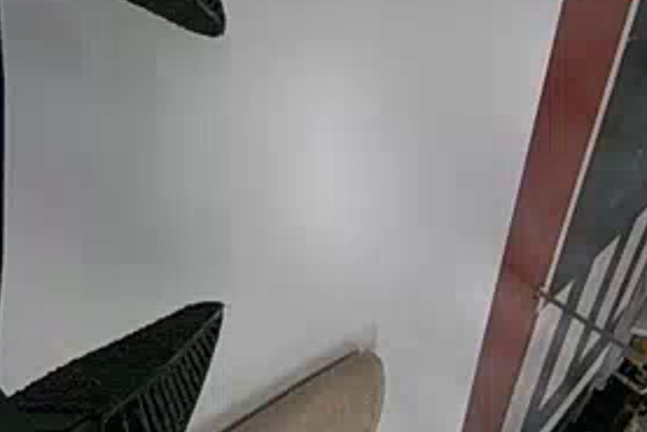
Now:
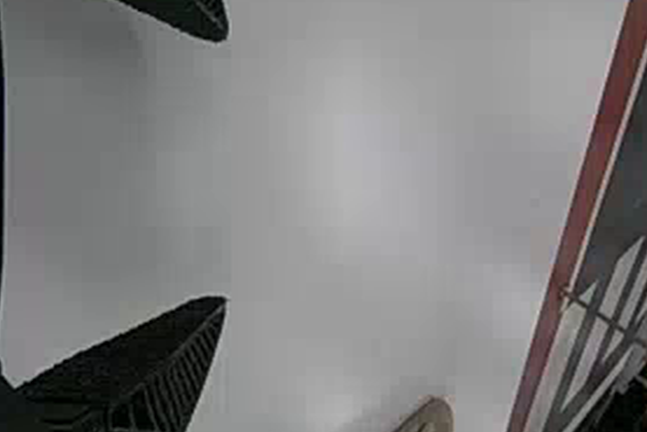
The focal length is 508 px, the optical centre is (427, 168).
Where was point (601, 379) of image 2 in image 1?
[579, 377]
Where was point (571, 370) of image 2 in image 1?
[548, 369]
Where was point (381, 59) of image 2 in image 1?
[242, 68]
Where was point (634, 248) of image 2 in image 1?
[610, 247]
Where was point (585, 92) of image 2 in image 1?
[517, 98]
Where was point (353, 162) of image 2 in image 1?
[219, 184]
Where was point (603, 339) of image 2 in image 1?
[580, 339]
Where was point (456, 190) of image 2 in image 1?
[364, 208]
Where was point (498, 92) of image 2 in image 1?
[407, 101]
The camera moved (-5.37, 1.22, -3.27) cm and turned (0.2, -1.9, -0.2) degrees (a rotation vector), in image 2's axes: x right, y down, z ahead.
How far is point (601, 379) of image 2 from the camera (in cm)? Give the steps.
In image 1: (579, 377)
Lens distortion: small
Corrected for the turn = (579, 377) rotated by (-0.2, 1.9, 0.2) degrees = (597, 382)
Shift in x = 597 - 601 = -4 px, too small to triangulate
Depth ≈ 631.7 cm
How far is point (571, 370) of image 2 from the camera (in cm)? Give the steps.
In image 1: (548, 369)
Lens distortion: small
Corrected for the turn = (548, 369) rotated by (-0.2, 1.9, 0.2) degrees = (565, 373)
Shift in x = 565 - 571 = -6 px, too small to triangulate
Depth ≈ 477.7 cm
